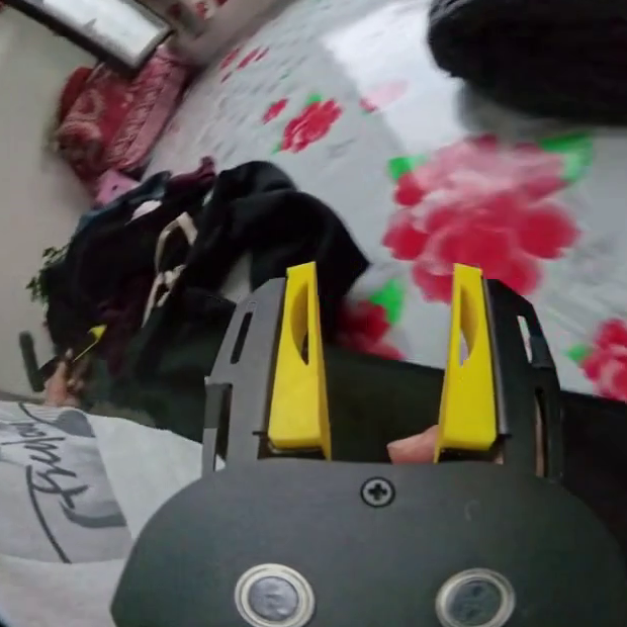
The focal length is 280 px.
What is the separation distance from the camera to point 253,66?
86.7 centimetres

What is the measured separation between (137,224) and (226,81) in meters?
0.844

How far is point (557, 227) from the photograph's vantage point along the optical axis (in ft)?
0.638

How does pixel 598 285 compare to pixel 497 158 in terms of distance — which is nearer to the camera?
pixel 598 285

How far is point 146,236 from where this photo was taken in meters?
0.773

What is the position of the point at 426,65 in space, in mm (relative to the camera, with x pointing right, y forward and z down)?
(177, 336, -422)

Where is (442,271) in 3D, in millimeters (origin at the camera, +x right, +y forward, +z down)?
(133, 271, -41)

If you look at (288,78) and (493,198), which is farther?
(288,78)

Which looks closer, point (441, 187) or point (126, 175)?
point (441, 187)

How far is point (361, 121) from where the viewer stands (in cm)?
39.8

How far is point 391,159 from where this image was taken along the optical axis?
0.341 m

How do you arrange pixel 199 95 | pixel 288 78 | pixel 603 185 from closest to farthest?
pixel 603 185 < pixel 288 78 < pixel 199 95

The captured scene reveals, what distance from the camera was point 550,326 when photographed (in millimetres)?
192

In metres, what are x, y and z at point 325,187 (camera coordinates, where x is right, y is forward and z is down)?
(0.014, 0.412, -0.193)

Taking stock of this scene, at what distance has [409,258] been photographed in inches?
11.78

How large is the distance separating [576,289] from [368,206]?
266 mm

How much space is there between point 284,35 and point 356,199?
1.060 m

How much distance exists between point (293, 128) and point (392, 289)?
437 millimetres

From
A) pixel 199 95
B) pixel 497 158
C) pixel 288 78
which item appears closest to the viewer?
pixel 497 158

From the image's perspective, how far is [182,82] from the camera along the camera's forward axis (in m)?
1.482

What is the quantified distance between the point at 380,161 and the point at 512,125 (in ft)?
0.613

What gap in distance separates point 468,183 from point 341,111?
313 mm

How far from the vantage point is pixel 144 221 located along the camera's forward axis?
764 millimetres
